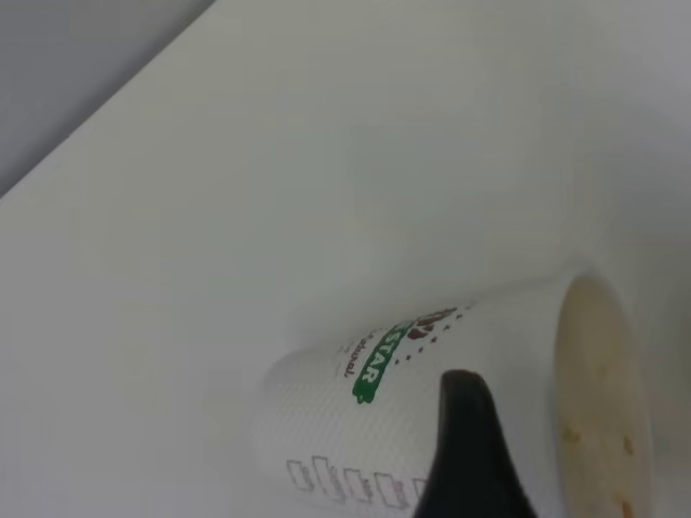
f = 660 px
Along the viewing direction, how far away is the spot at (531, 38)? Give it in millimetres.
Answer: Around 277mm.
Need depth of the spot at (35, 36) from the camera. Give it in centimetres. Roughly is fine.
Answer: 37cm or so.
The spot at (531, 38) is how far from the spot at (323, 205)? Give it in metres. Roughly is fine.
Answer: About 0.12m, straight-line.
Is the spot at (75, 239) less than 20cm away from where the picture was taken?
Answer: No.
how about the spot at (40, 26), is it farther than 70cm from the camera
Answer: No.
